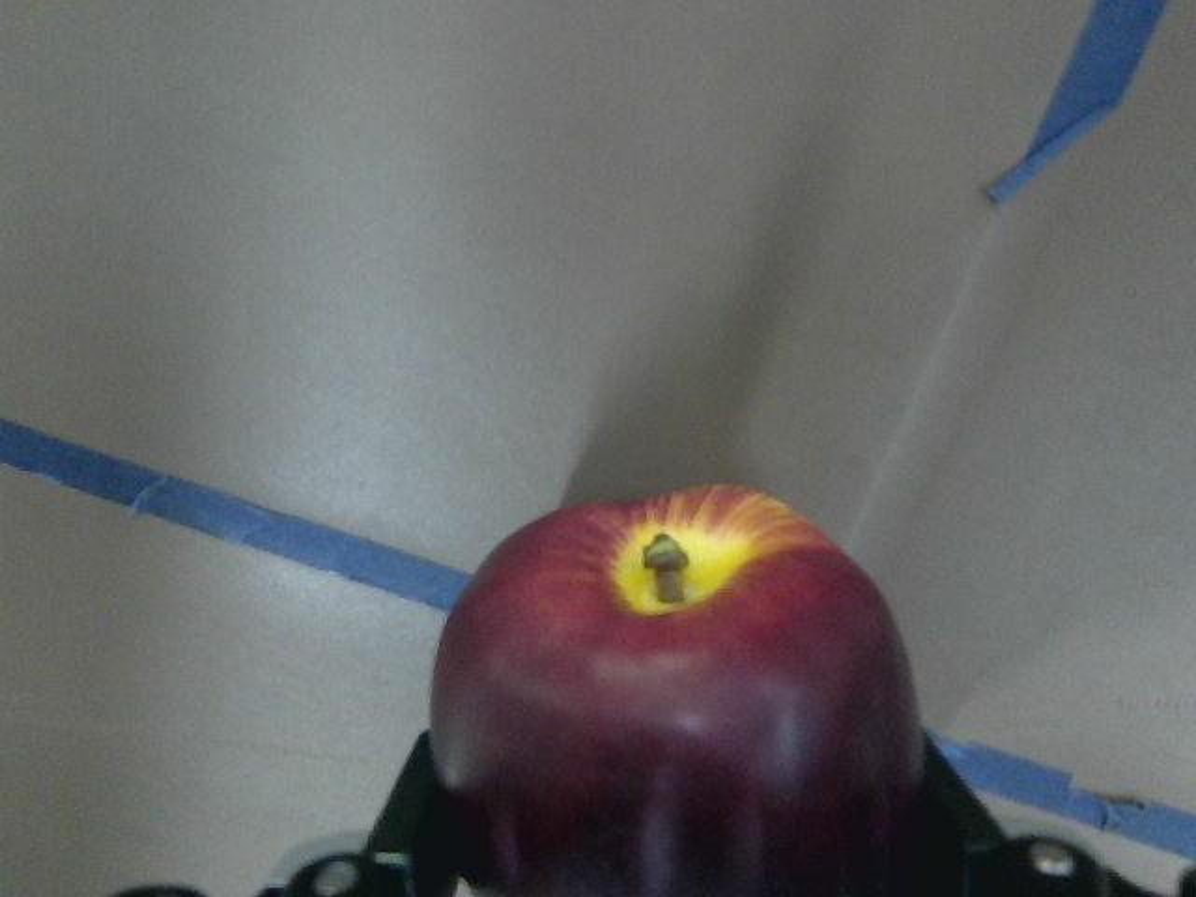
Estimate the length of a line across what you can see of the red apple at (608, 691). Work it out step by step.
Real size ~ 7.2 cm
Endpoints: (432, 691), (912, 691)
Apparent size = 912 - 432 = 480 px
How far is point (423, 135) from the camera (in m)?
0.147
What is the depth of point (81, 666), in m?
0.192
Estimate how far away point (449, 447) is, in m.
0.164
